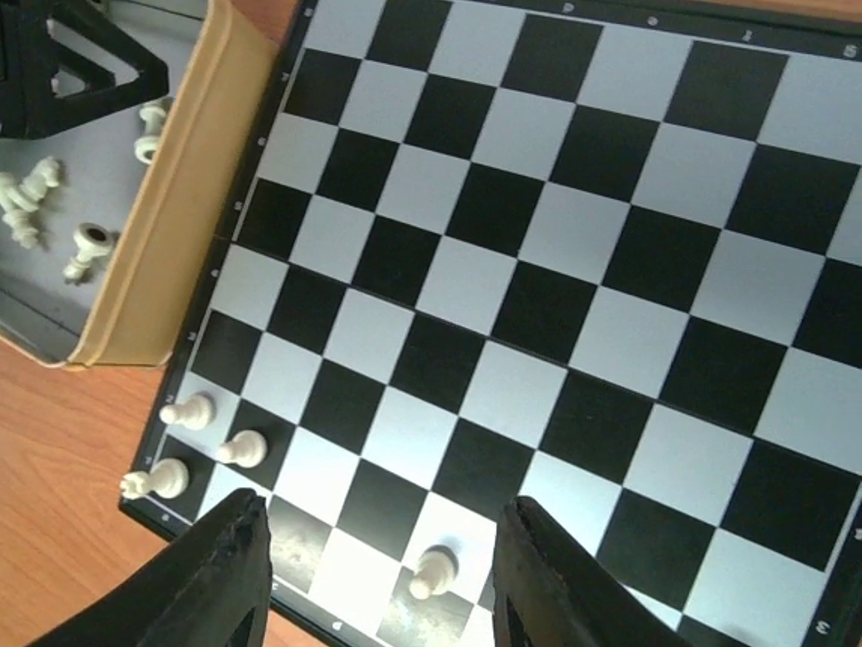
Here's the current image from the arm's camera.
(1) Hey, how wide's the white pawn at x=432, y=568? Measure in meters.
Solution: Looks like 0.016 m.
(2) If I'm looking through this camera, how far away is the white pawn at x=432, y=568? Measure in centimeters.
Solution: Close to 21.8 cm.
